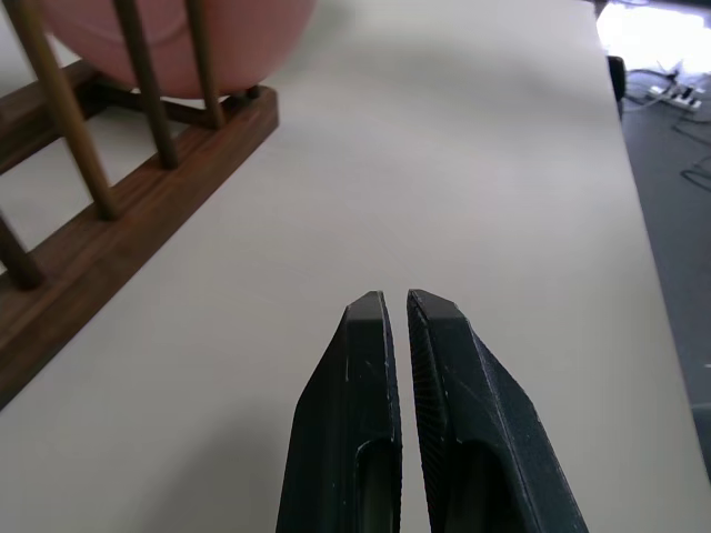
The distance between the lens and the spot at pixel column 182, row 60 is 203 millimeters.
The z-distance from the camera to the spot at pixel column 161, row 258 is 182 millimeters.
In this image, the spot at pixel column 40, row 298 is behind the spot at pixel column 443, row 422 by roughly 80 millimeters.
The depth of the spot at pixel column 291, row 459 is 60 millimeters.
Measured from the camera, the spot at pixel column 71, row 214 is 196 millimeters away.
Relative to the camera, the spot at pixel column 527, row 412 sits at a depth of 65 millimeters.
